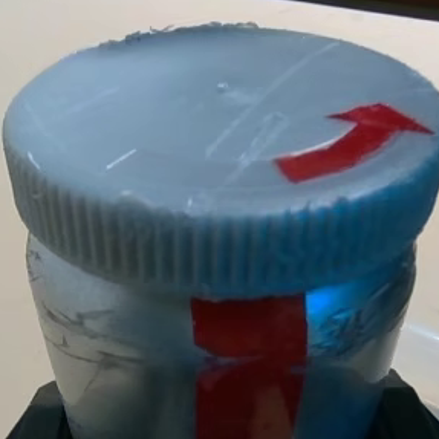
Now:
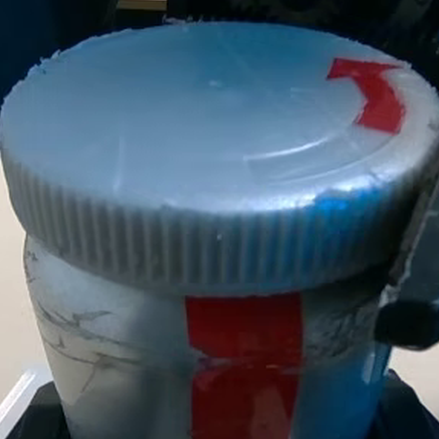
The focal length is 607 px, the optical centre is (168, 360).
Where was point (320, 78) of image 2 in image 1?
moved
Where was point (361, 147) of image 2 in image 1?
moved
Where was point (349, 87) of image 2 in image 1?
moved
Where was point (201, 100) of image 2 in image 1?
moved
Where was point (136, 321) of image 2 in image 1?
moved
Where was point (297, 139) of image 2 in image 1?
moved
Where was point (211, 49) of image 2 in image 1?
moved
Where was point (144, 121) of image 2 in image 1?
moved
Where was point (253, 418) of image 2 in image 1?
on the gripper
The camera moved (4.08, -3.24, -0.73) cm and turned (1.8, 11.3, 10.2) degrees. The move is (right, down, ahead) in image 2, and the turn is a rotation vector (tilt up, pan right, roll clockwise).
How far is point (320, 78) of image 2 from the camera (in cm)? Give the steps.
In image 1: it moved, so can't triangulate
Depth by eye ~ 7.9 cm
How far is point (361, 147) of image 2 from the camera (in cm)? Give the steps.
In image 1: it moved, so can't triangulate
Depth by eye ~ 6.7 cm
